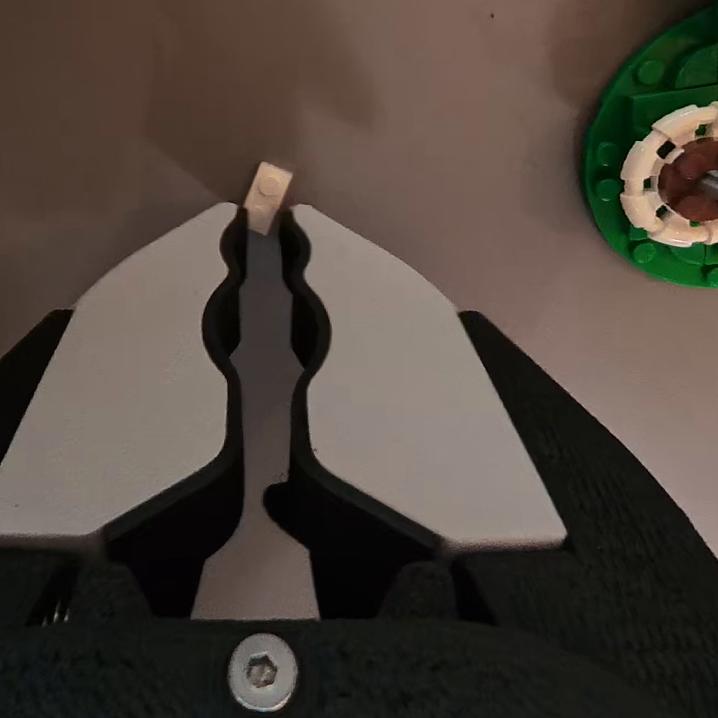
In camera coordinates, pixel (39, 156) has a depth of 0.133 m.
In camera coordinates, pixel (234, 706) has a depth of 0.053 m.
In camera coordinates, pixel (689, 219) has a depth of 0.126 m.
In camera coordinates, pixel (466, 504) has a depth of 0.074 m.
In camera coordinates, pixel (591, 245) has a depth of 0.152 m.
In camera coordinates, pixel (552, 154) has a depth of 0.140 m.
